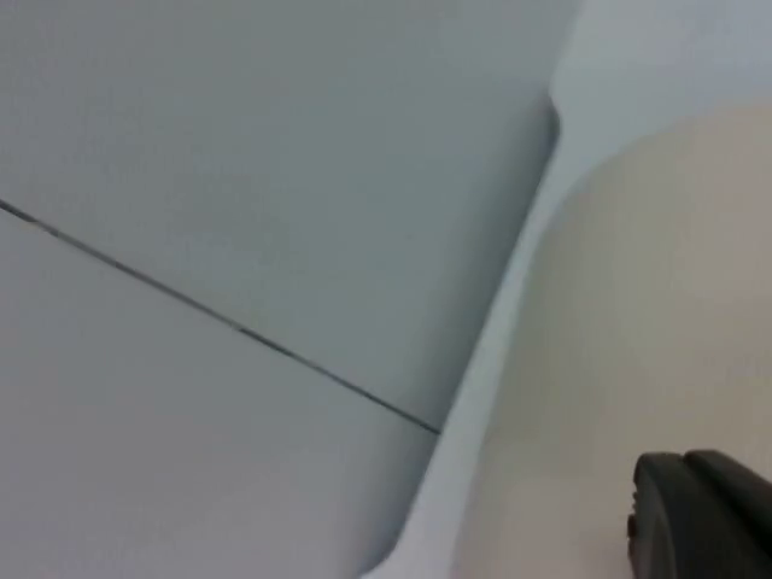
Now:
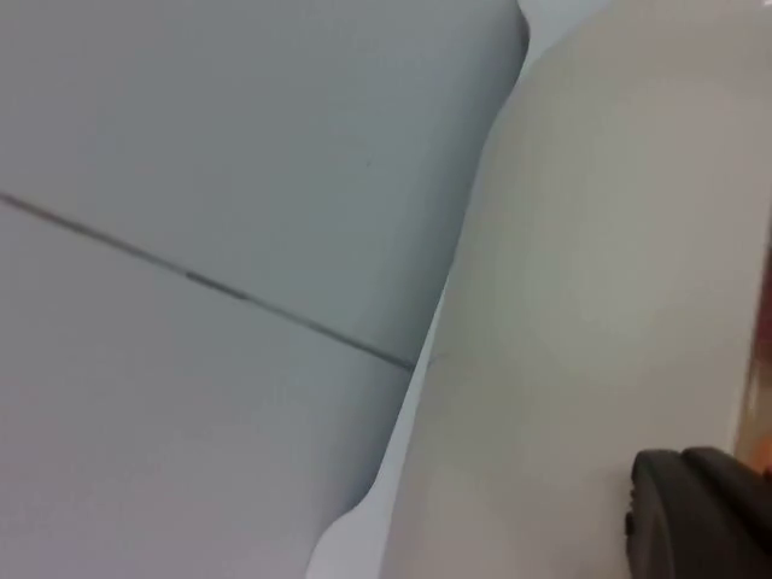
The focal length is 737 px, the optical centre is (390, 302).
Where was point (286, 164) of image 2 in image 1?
[334, 232]
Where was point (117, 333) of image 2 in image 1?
[172, 381]
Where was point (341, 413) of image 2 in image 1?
[366, 469]
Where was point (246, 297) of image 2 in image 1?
[289, 353]
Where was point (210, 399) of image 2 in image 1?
[248, 449]
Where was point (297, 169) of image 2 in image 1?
[343, 237]
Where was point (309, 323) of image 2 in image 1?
[343, 381]
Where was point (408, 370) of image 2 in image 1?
[432, 432]
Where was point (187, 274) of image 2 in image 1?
[239, 329]
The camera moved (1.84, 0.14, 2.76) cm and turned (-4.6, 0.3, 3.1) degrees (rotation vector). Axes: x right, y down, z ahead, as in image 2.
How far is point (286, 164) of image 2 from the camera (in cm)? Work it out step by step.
Match in image 1: (334, 232)
Lens distortion: small
Without the rotation = (334, 232) rotated by (4.6, -0.3, -3.1) degrees = (324, 175)
Parallax in x = 324 - 286 = 38 px
Pixels from centre = 324 - 390 = -66 px
Depth = (focal length × move right - pixels from centre × move ahead) / parallax = (737 × 1.84 - (-66) × 2.76) / 38 = (1356.08 - (-182.16)) / 38 = 1538.24 / 38 = 40.5 cm
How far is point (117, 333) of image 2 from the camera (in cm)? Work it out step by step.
Match in image 1: (172, 381)
Lens distortion: small
Without the rotation = (172, 381) rotated by (4.6, -0.3, -3.1) degrees = (172, 333)
Parallax in x = 172 - 117 = 55 px
Pixels from centre = 172 - 390 = -218 px
Depth = (focal length × move right - pixels from centre × move ahead) / parallax = (737 × 1.84 - (-218) × 2.76) / 55 = (1356.08 - (-601.68)) / 55 = 1957.76 / 55 = 35.6 cm
